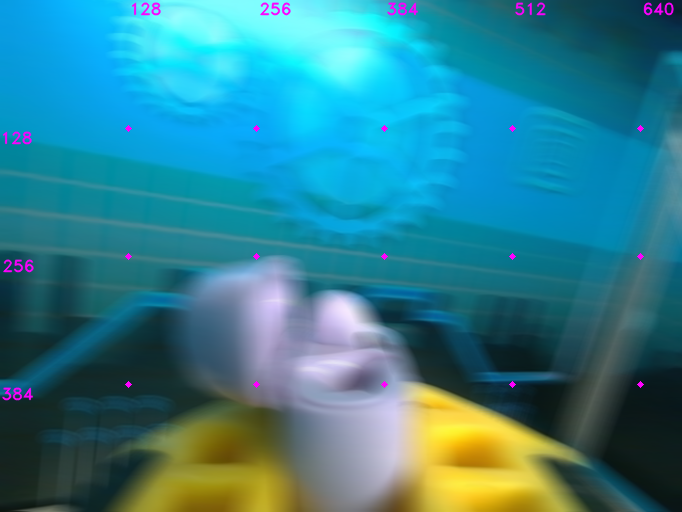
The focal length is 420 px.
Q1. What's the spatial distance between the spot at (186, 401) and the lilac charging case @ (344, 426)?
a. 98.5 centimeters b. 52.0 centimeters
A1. b. 52.0 centimeters

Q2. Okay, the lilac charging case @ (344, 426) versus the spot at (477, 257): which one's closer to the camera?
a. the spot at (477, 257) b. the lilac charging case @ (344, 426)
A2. b. the lilac charging case @ (344, 426)

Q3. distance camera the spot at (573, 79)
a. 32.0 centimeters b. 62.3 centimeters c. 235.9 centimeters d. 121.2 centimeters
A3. b. 62.3 centimeters

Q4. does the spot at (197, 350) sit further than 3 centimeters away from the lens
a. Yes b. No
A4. a. Yes

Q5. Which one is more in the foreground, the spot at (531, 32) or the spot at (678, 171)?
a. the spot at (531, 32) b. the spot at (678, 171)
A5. a. the spot at (531, 32)

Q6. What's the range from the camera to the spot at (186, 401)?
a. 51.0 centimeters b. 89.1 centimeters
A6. a. 51.0 centimeters

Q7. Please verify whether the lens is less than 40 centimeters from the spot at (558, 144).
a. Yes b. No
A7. b. No

